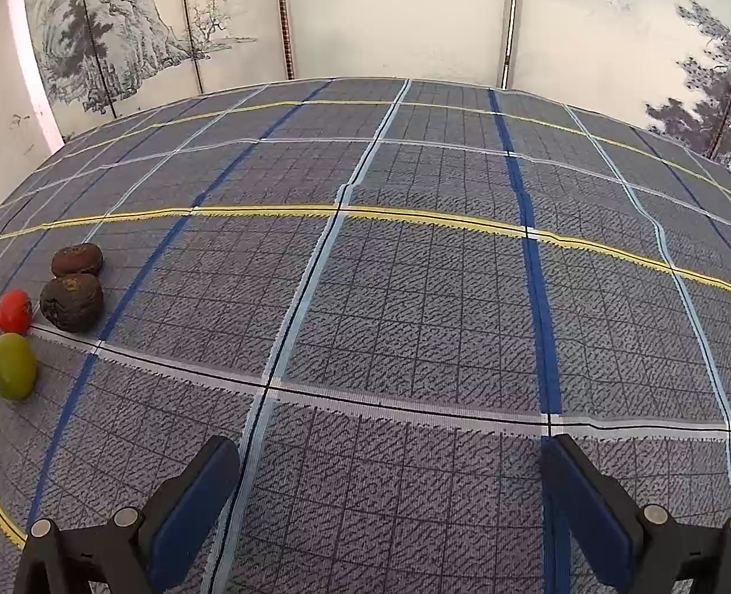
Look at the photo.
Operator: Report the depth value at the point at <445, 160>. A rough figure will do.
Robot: Maybe 9 inches.
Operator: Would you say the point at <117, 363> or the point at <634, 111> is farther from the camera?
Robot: Probably the point at <634, 111>.
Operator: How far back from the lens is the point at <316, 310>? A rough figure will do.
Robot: The depth is 6 inches.
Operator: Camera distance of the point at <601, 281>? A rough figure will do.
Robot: About 6 inches from the camera.
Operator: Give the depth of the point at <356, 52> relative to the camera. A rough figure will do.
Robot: Close to 27 inches.
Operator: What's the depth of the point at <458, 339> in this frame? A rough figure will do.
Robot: Roughly 5 inches from the viewpoint.
